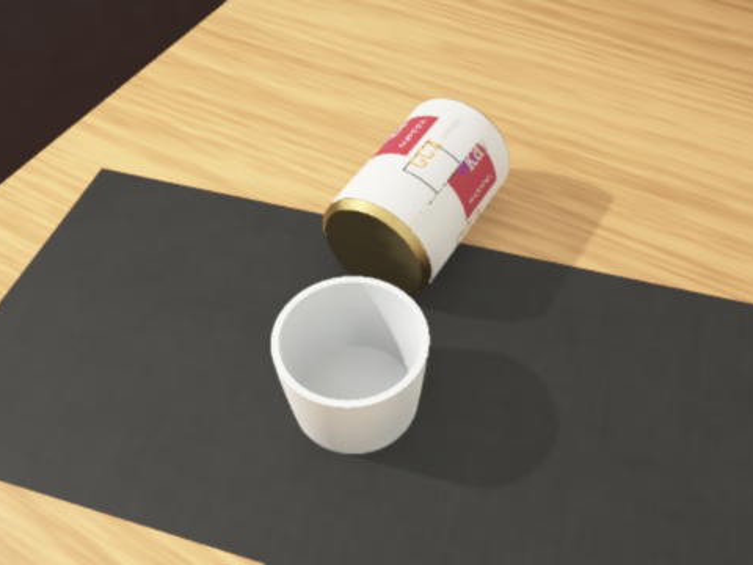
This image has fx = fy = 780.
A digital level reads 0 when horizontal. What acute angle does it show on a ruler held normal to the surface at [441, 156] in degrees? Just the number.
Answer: 71
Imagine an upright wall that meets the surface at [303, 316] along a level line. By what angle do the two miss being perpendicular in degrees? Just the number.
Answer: 86
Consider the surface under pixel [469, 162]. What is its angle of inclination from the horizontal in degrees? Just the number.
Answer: 43
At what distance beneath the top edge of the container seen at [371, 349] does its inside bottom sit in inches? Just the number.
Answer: 2.1
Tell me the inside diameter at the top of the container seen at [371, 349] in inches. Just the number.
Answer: 2.8
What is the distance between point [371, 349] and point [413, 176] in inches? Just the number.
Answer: 4.0
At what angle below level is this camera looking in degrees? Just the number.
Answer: 51
